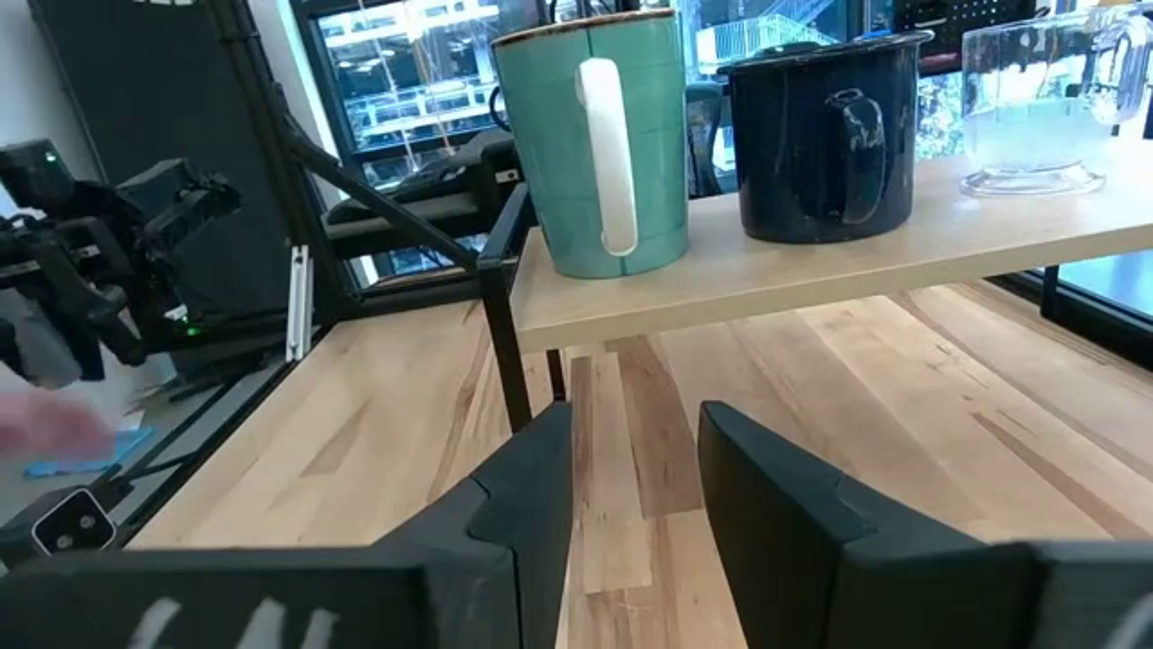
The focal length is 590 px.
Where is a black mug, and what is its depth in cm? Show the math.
Position in the image: (822, 98)
Endpoints: (825, 48), (845, 238)
Size in pixels = sqrt((845 - 825)^2 + (238 - 48)^2) = 191 px
Actual size ≈ 8.7 cm
Depth = focal length * actual size / size in pixels = 590 * 8.7 / 191 = 26.9 cm
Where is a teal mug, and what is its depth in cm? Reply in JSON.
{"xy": [590, 71], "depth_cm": 23.8}
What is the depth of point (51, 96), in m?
2.371
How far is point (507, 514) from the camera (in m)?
0.064
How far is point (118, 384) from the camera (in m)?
2.838
